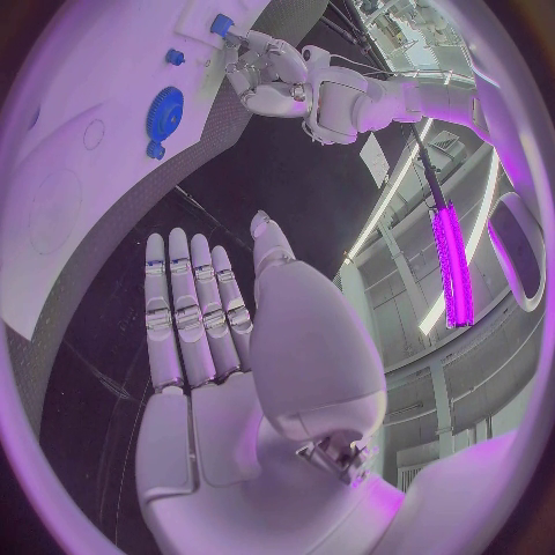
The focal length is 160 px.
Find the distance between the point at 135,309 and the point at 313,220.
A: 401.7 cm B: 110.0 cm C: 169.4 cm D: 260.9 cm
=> B
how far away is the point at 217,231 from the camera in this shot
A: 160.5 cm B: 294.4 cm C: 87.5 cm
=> C
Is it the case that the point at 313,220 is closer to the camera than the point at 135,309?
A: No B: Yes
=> A
